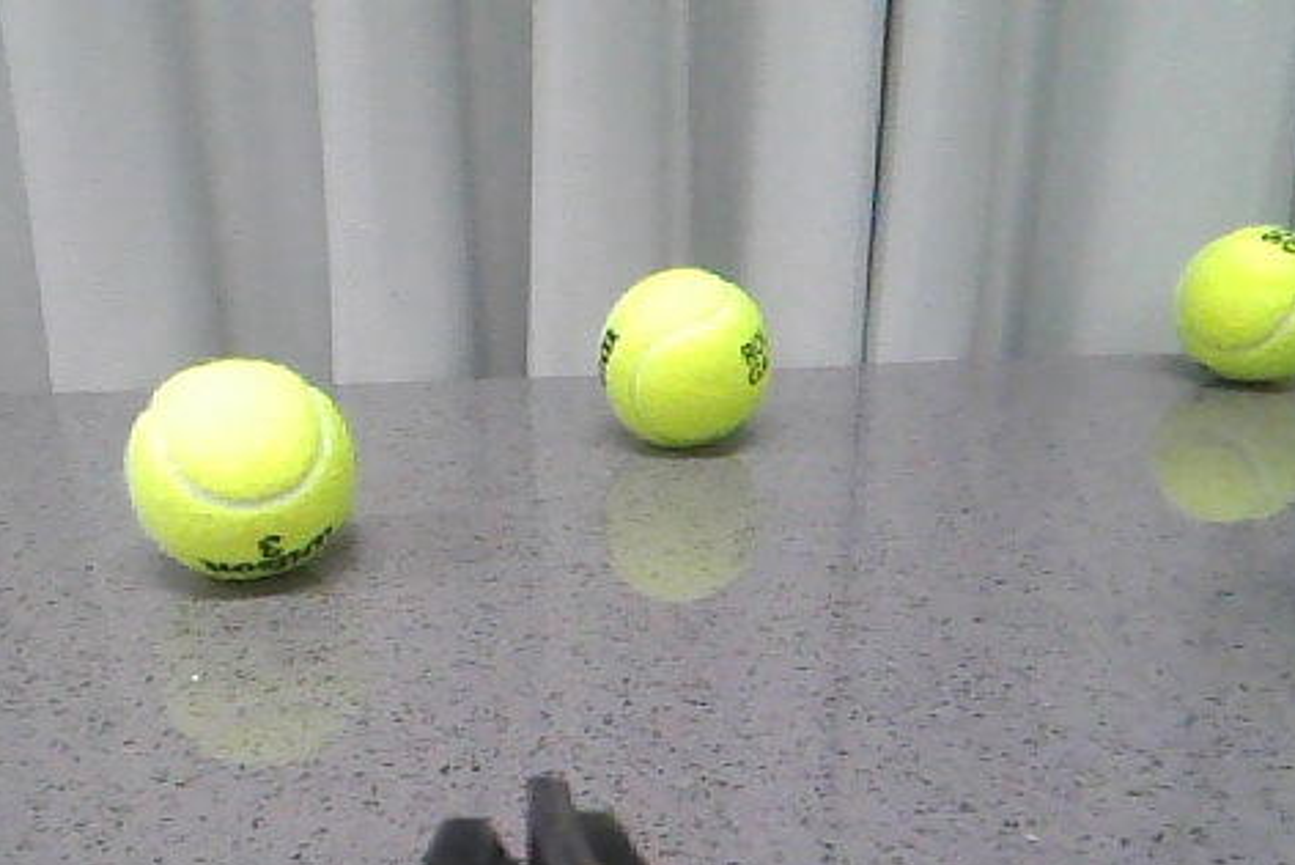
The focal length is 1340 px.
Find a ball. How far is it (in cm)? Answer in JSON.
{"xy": [687, 336], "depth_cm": 47.9}
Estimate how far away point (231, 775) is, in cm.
29.8
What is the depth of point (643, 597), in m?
0.383
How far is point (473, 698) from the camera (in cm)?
32.8
